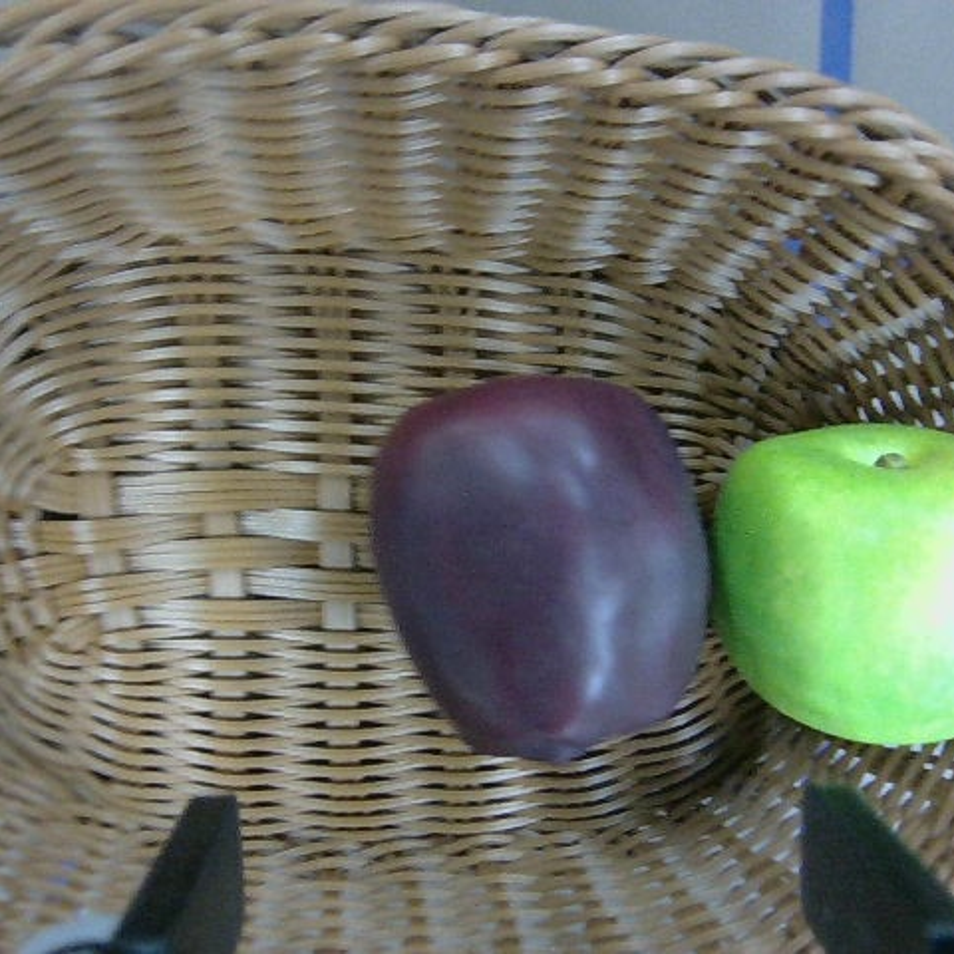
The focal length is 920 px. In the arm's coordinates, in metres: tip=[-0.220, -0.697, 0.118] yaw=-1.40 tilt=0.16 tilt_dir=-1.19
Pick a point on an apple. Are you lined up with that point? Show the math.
Apple: pixel (891, 555)
Where the gripper would land: (476, 733)
Gap right in the image ≈ 0.091 m
Gap up in the image ≈ 0.035 m
Image right, in the arm's axes = (cos(yaw), sin(yaw)) = (cos(-1.40), sin(-1.40)) = (0.170, -0.985)
Image up, in the arm's axes = (-sin(yaw), cos(yaw)) = (0.985, 0.170)
Move = gap right × image right + gap up × image up = 0.091 × (0.170, -0.985) + 0.035 × (0.985, 0.170) = (0.050, -0.084) m
Goal = tip + move = (-0.220, -0.697) + (0.050, -0.084) = (-0.170, -0.781) m
Length of the move = √(0.050² + (-0.084)²) = 0.098 m
Lined up (within 0.02 m)? 0.098 ≥ 0.02, so no
